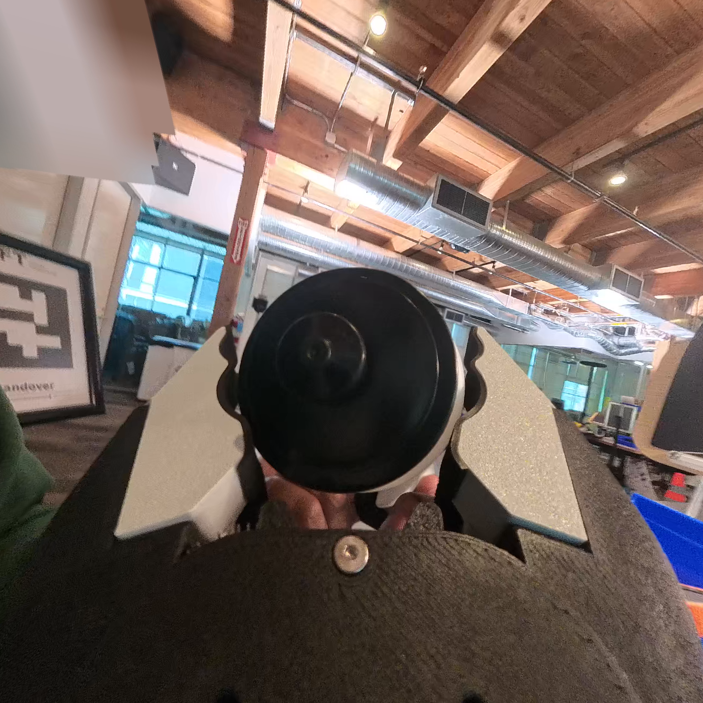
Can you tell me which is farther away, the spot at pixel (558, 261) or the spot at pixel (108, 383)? The spot at pixel (108, 383)
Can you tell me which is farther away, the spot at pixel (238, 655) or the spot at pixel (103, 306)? The spot at pixel (103, 306)
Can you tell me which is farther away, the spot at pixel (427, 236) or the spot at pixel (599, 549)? The spot at pixel (427, 236)
